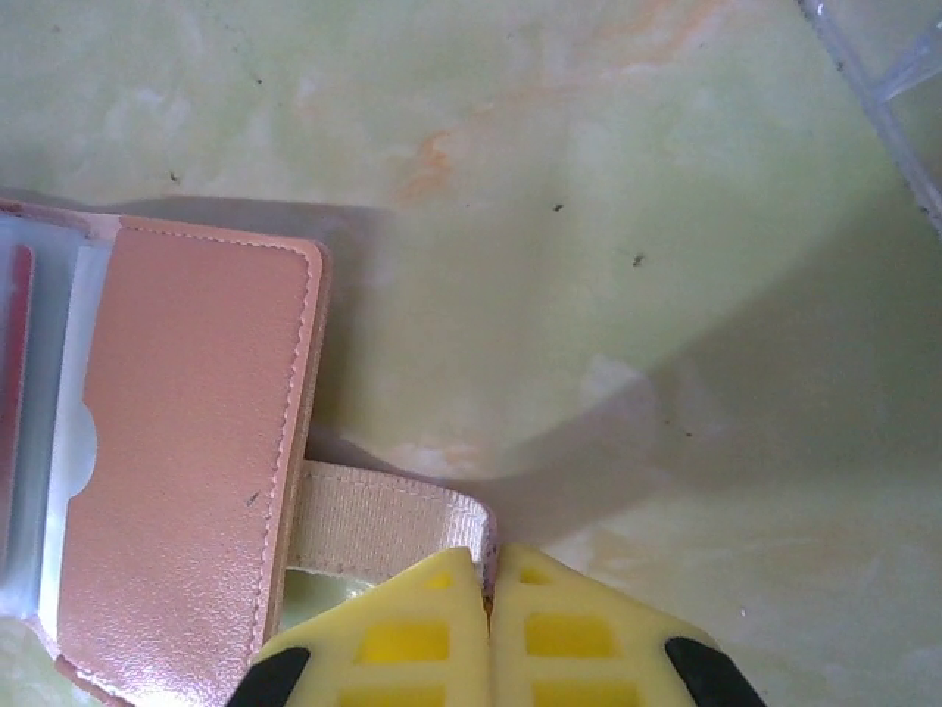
Sideways, where's the red credit card at pixel 21,264 compared to the fingertips? Measure in meters. left: 0.102 m
How far ahead of the fingertips is the red credit card at pixel 21,264, measured along the gripper's pointing direction? Measure in meters. 0.053 m
